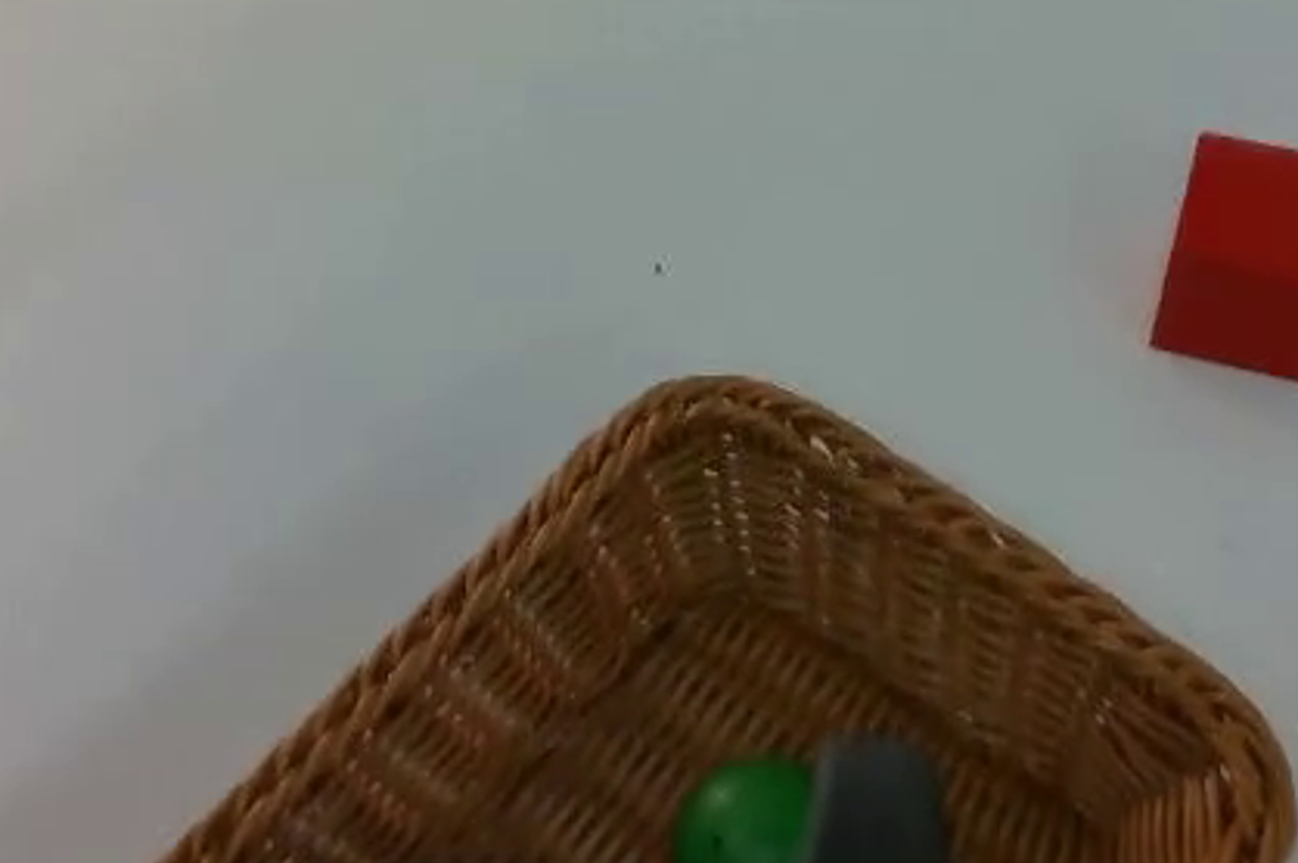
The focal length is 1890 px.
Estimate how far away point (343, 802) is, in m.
0.443
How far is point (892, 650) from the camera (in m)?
0.494
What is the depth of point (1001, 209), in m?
0.615
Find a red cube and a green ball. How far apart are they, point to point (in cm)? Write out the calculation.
Red cube: pixel (1265, 246), depth ≈ 54.0 cm
Green ball: pixel (740, 827), depth ≈ 43.4 cm
Gap in the image plane ≈ 20.5 cm
Depth gap = 54.0 - 43.4 = 10.6 cm
Total distance = √(gap in the image plane² + depth gap²) = √(20.5² + 10.6²) = 23.1 cm
